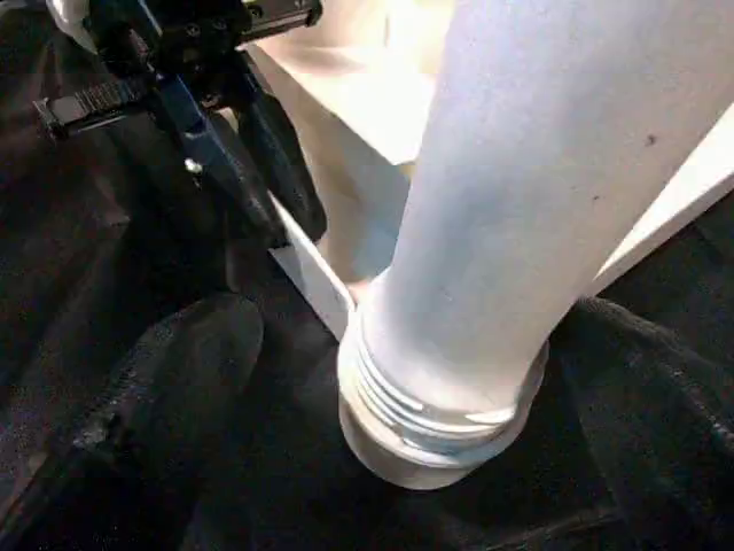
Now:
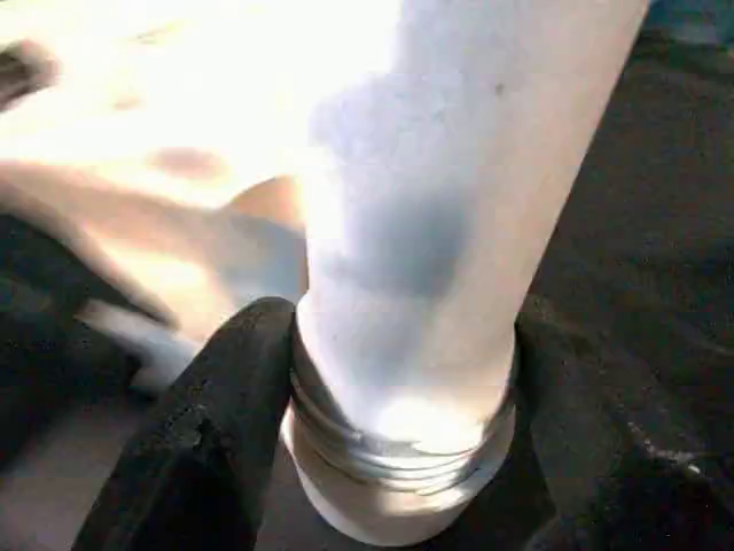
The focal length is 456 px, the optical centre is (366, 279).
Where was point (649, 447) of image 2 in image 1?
on the gripper
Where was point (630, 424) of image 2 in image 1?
on the gripper
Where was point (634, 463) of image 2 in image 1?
on the gripper
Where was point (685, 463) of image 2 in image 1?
on the gripper
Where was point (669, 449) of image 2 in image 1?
on the gripper
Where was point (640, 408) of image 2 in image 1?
on the gripper
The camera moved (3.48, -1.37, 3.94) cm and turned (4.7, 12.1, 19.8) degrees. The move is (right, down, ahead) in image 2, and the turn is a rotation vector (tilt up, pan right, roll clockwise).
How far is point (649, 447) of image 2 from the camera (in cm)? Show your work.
In image 1: it moves with the camera, so can't triangulate
Estimated depth ≈ 6.4 cm
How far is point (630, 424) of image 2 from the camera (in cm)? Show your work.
In image 1: it moves with the camera, so can't triangulate
Estimated depth ≈ 6.8 cm
